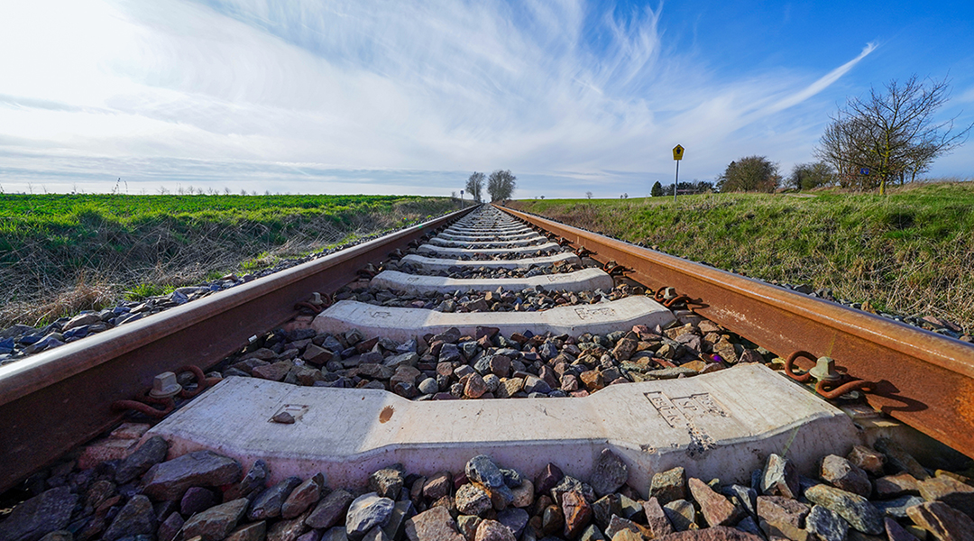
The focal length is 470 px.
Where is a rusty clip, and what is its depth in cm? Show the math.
Location: (166, 393)
Endpoints: (112, 408), (220, 378)
Apparent span = sqrt((220 - 112)**2 + (408 - 378)**2) = 112 px
Physical span ~ 19.0 cm
Depth = focal length * physical span / apparent span = 470 * 19.0 / 112 = 79.7 cm
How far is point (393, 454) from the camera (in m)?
0.67
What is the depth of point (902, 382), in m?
0.73
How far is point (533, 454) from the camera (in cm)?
67.4
